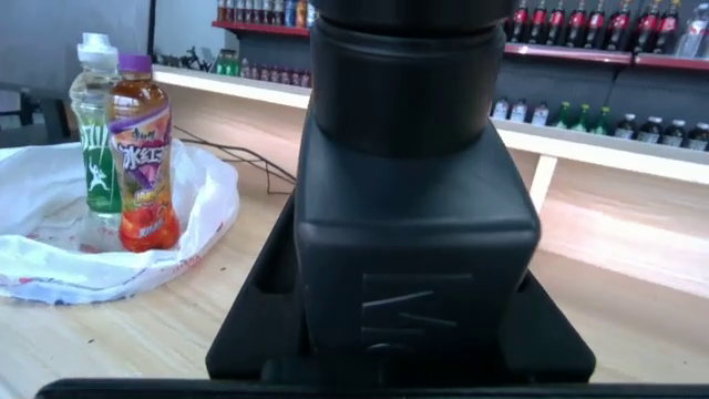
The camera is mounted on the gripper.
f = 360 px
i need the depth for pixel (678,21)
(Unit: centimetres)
131.0
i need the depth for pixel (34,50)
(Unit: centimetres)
72.3
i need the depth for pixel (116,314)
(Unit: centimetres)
33.1
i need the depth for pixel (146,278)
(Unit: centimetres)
35.3
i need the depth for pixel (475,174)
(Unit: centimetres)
6.1
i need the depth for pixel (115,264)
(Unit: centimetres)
33.6
